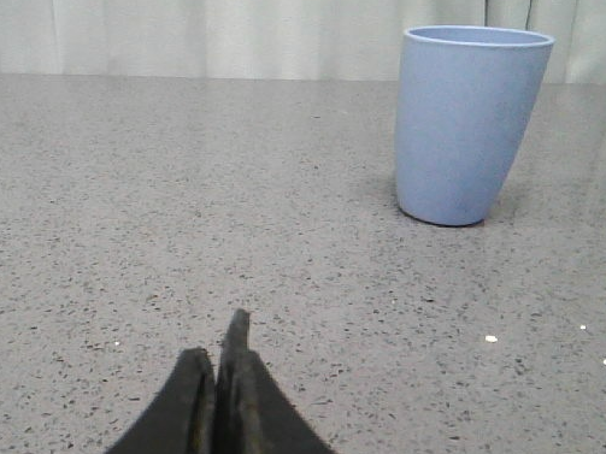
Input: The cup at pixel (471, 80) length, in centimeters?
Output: 12.2 centimeters
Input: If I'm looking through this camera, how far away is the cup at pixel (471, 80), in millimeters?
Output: 309 millimeters
